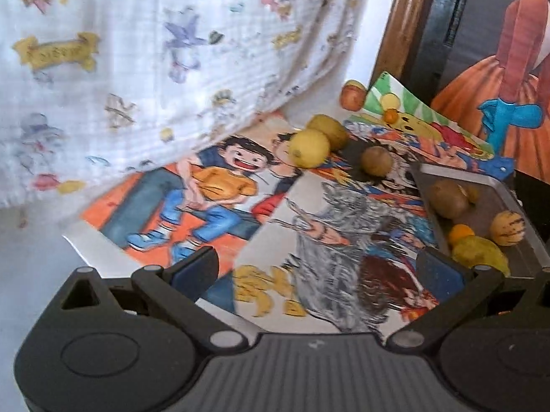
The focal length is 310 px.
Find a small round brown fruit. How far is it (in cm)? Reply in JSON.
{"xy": [376, 158], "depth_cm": 45.9}
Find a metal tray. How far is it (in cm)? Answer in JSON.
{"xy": [527, 258], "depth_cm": 36.2}
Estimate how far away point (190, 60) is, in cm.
27.2
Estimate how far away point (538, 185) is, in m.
0.992
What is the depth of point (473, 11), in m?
0.813
